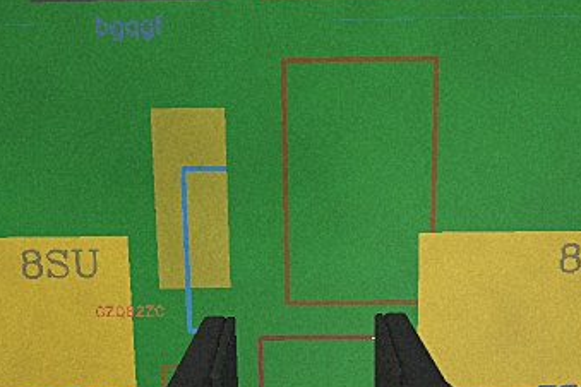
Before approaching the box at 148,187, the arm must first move 4.2 centimeters left and 2.5 centimeters up.
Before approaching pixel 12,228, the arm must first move 8.0 centimeters left and 1.3 centimeters up.
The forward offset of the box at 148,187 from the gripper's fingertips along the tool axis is 5.1 centimeters.
